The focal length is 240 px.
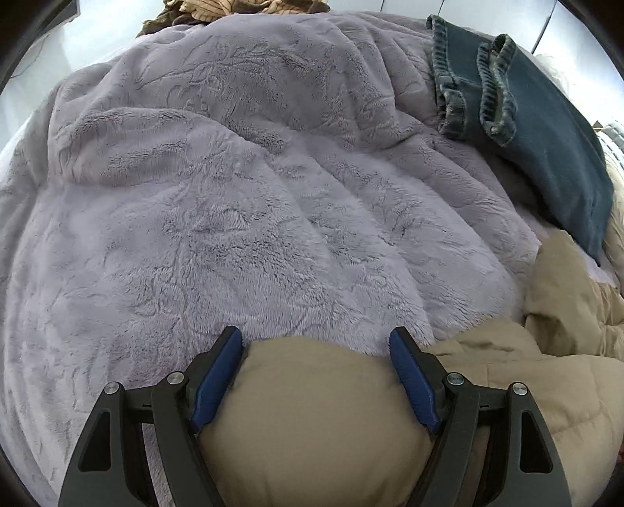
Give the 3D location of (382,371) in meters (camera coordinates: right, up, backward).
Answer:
(0.029, -0.046, -0.094)

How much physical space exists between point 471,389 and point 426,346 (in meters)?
0.05

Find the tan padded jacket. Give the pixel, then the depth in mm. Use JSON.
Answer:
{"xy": [312, 421], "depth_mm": 72}

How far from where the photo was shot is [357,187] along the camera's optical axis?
0.16m

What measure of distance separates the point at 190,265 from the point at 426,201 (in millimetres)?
161

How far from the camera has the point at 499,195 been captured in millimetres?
159

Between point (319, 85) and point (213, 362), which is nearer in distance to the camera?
point (213, 362)

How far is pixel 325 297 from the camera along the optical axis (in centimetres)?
11.5

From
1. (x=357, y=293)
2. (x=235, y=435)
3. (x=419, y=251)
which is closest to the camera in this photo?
(x=235, y=435)

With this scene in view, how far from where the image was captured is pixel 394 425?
70mm

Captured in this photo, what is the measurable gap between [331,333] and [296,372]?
1.03 inches

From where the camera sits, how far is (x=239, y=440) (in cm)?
6.3

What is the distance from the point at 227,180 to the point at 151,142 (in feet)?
0.21

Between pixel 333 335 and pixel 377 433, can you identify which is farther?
pixel 333 335

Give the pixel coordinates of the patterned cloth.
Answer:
[234, 9]

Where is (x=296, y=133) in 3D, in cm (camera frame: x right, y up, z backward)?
(-1.3, 10.1, -16.3)

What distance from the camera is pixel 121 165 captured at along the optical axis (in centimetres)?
10.9

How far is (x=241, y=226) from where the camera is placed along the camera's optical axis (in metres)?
0.12

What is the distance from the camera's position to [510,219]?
14.9cm
